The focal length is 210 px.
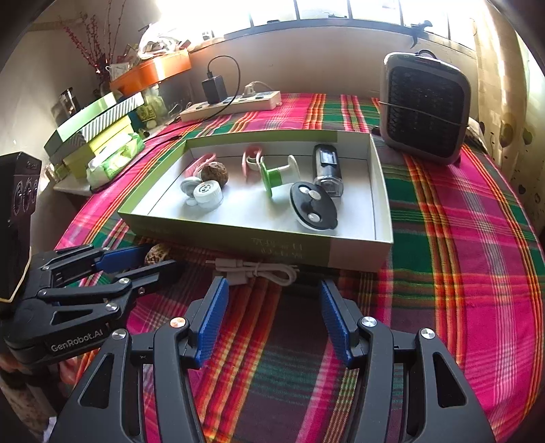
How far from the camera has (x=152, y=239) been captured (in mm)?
190

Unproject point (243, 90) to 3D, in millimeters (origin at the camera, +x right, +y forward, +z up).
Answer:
(-86, 543, 428)

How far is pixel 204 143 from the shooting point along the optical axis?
256 mm

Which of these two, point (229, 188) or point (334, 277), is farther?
point (229, 188)

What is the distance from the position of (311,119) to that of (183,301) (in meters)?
0.328

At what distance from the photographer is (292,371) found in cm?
10.1

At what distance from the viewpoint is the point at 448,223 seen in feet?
0.469

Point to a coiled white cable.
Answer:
[255, 271]

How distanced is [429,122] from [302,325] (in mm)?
247

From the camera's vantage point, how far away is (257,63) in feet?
1.539

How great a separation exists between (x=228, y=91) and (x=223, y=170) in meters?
0.517

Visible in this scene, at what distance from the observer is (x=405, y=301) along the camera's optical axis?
0.373ft

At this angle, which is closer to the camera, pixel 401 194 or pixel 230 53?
pixel 401 194

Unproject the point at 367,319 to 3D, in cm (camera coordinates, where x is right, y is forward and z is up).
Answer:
(4.1, 7.6, -3.9)

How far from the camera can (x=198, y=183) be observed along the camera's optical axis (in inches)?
8.08

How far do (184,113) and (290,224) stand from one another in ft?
1.521

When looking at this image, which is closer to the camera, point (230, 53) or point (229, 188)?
point (229, 188)

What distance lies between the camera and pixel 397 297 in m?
0.117
